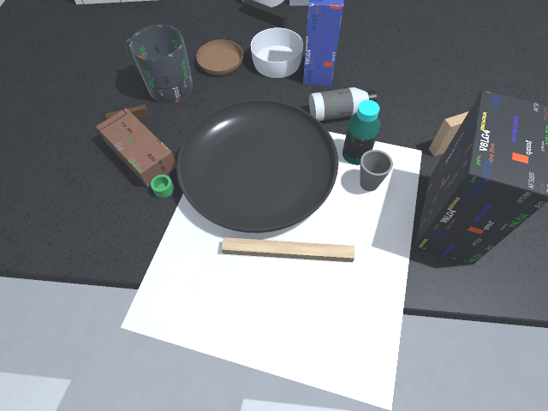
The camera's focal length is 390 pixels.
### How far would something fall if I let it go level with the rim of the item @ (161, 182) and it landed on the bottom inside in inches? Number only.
0.7

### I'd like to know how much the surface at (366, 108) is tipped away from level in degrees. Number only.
0

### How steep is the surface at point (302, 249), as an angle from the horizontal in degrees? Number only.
0

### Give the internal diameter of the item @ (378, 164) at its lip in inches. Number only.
1.6

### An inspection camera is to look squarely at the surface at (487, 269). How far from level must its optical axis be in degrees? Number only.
90

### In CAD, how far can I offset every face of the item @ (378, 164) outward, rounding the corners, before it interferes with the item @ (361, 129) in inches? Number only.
0.6

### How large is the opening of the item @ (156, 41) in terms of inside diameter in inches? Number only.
3.3

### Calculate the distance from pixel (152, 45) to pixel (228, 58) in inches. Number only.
5.7

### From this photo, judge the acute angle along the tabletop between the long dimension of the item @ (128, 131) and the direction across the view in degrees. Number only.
47

